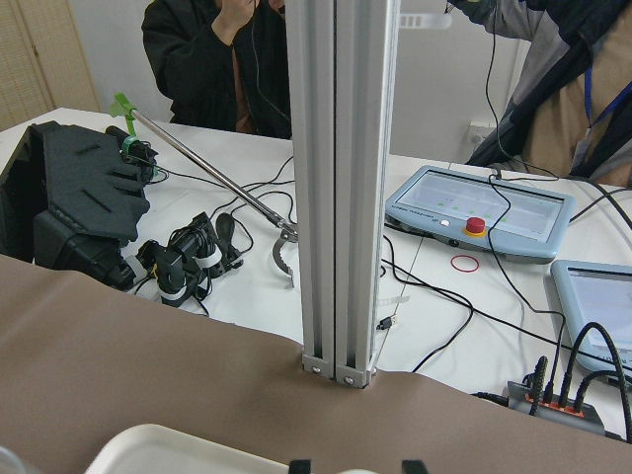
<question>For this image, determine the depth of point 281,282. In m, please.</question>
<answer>0.714 m</answer>
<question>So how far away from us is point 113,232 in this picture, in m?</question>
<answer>0.671 m</answer>
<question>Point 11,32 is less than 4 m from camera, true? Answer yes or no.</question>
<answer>Yes</answer>
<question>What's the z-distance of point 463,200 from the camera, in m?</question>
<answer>0.842 m</answer>
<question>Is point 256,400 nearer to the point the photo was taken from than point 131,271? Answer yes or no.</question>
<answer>Yes</answer>
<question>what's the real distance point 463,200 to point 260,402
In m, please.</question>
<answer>0.575 m</answer>
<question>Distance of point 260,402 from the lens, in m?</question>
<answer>0.417 m</answer>
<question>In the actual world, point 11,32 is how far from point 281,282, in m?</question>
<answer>1.790 m</answer>
